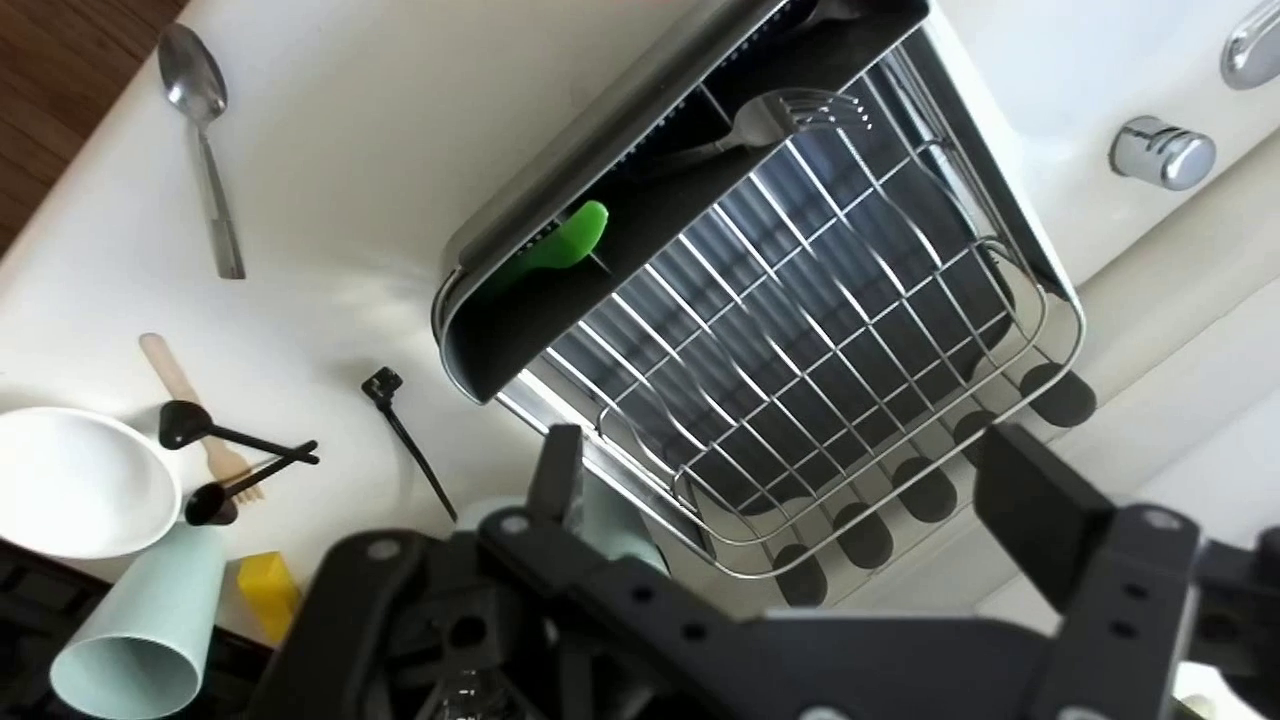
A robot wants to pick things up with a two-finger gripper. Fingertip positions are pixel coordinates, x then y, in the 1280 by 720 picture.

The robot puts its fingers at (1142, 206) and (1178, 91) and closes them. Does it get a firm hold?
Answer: Yes

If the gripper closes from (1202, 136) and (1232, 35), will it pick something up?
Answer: No

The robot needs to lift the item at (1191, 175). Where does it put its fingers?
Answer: [[1132, 192], [1184, 111]]

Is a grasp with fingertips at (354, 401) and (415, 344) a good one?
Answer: Yes

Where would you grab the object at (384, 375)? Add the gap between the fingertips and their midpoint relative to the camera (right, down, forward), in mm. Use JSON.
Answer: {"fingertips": [[352, 367], [416, 380]], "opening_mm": 46, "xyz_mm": [-197, 7, 554]}

